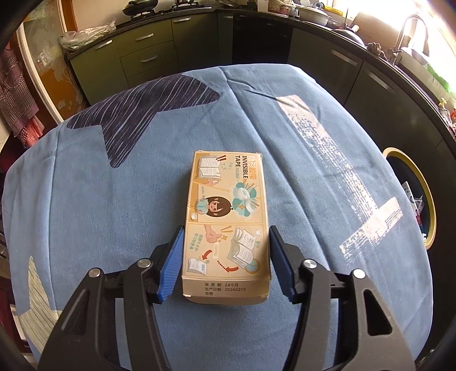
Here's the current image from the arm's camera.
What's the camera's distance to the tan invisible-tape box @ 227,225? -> roughly 11.2 centimetres
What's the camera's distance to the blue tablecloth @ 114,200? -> roughly 13.4 centimetres
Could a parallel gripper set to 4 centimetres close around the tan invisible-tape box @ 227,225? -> no
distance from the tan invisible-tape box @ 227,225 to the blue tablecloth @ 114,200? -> roughly 10.4 centimetres
